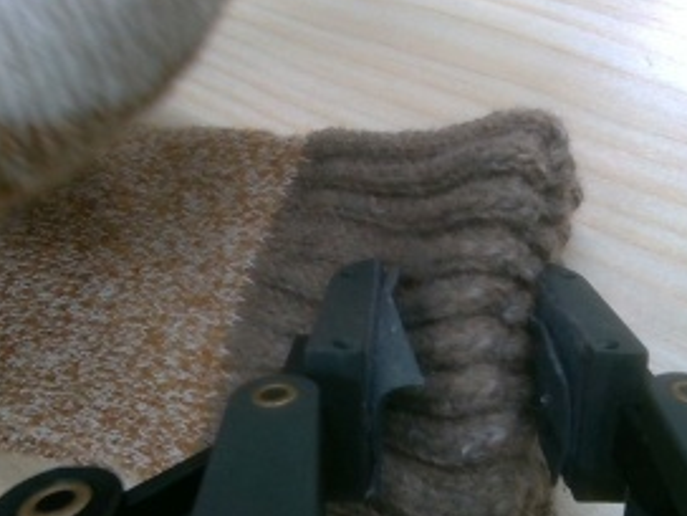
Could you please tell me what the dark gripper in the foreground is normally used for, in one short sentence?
It is normally used for grasping and holding objects.
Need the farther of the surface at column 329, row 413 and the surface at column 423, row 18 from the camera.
surface at column 423, row 18
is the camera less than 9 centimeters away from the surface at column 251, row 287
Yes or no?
no
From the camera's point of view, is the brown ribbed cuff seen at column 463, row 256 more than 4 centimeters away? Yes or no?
yes
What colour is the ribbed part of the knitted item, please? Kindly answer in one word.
Brown
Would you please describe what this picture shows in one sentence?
A dark gripper is positioned around the ribbed edge of a knitted item lying on a pale wooden surface, with a blurry grey and brown fuzzy object at the upper left.
